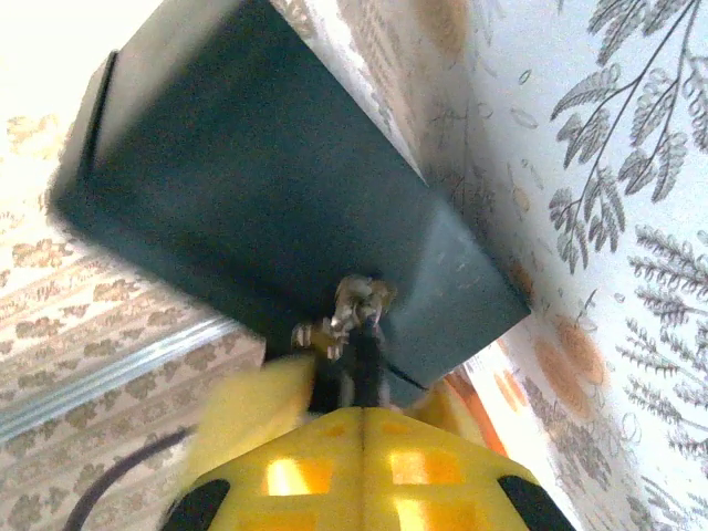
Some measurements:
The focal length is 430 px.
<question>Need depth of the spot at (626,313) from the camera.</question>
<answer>123 mm</answer>
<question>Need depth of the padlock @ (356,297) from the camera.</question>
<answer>126 mm</answer>
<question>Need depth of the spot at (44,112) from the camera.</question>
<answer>417 mm</answer>
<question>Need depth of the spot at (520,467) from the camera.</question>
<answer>66 mm</answer>
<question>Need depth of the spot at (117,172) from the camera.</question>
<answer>94 mm</answer>
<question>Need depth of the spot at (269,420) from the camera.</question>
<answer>105 mm</answer>
